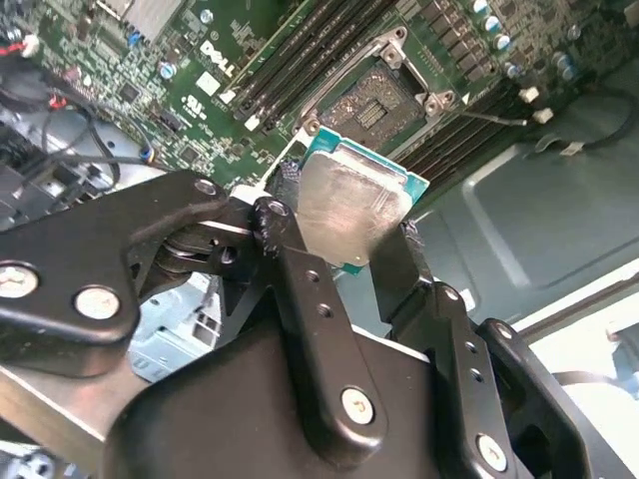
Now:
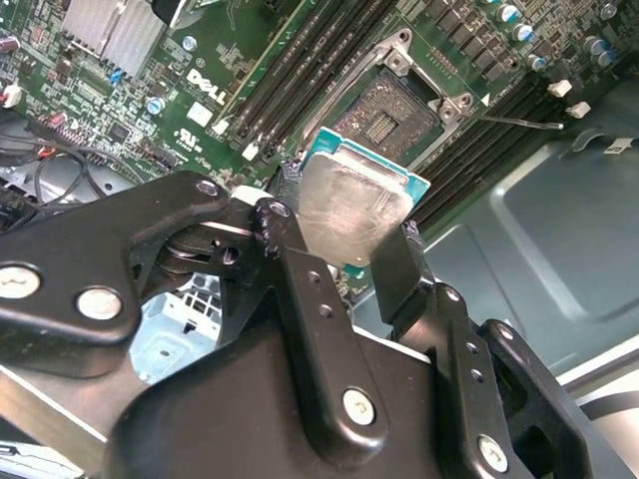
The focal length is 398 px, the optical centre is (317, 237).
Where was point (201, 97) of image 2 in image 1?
[211, 68]
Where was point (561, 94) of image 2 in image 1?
[529, 99]
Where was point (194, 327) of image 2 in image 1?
hidden
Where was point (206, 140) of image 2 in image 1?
[211, 108]
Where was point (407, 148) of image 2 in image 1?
[393, 135]
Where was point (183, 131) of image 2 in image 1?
[190, 97]
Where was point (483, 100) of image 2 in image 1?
[463, 98]
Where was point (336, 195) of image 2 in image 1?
moved
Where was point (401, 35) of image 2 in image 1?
[398, 32]
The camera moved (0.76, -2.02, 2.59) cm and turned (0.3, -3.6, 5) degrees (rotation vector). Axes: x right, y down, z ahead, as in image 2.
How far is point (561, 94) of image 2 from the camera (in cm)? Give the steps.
Match in image 1: (529, 99)
Lens distortion: small
With the camera's turn undone = (529, 99) rotated by (-0.3, 3.6, -5) degrees = (548, 77)
Shift in y = 77 - 94 = -17 px
Pixels from centre = 77 - 237 = -160 px
Depth = (focal length * move down - pixels from centre * move ahead) / shift = (398 * (-2.02) - (-160) * 2.59) / (-17) = (-803.96 - (-414.4)) / (-17) = -389.56 / (-17) = 22.9 cm
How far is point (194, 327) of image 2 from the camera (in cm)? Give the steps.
Match in image 1: hidden, so can't triangulate
Depth ~ 25.0 cm
